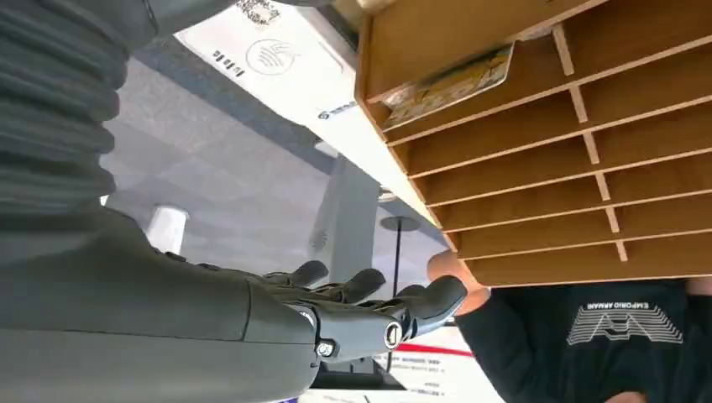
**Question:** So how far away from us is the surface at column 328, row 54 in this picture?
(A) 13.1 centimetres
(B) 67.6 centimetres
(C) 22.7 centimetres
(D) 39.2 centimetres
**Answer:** C

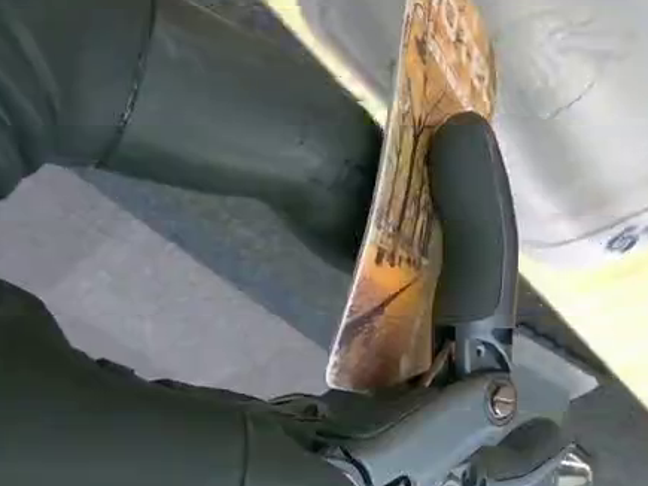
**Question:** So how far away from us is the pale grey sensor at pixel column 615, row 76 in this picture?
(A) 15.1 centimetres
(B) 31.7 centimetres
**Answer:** A

